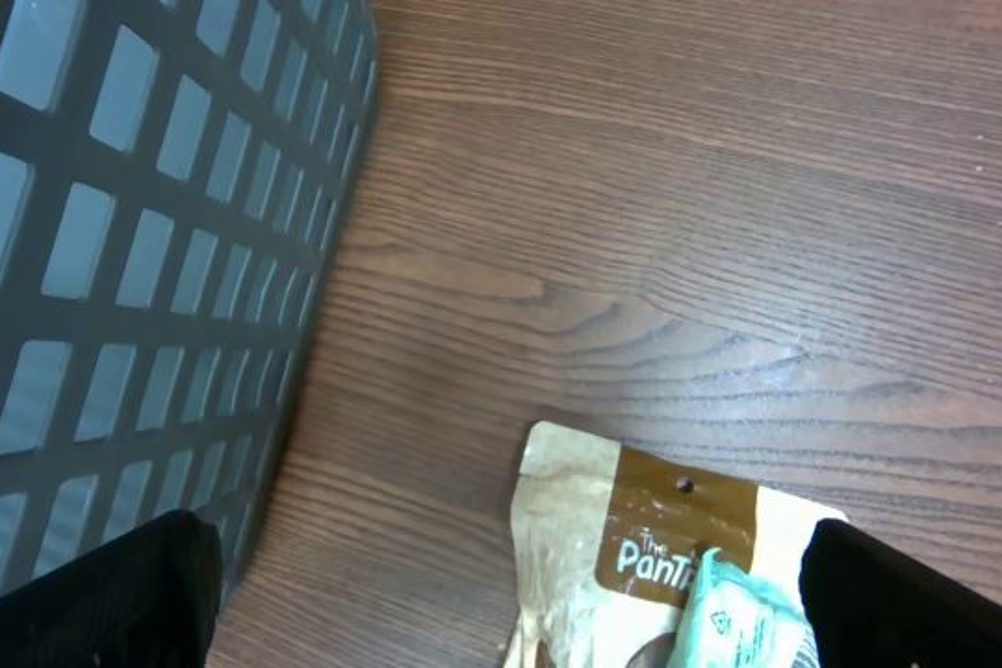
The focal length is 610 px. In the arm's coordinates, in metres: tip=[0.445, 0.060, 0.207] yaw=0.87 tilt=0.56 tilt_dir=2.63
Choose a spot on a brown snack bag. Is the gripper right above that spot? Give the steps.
Brown snack bag: pixel (618, 513)
Where the gripper would land: (547, 445)
Gap right in the image ~ 0.032 m
Gap up in the image ~ -0.029 m
Image right, in the arm's axes = (cos(yaw), sin(yaw)) = (cos(0.87), sin(0.87)) = (0.645, 0.764)
Image up, in the arm's axes = (-sin(yaw), cos(yaw)) = (-0.764, 0.645)
Move = gap right * image right + gap up * image up = 0.032 * (0.645, 0.764) + (-0.029) * (-0.764, 0.645) = (0.043, 0.006) m
New position = tip + move = (0.445, 0.060) + (0.043, 0.006) = (0.488, 0.066) m
Length of the move = sqrt(0.043**2 + 0.006**2) = 0.043 m
Lined up (within 0.02 m)? 0.043 >= 0.02, so no
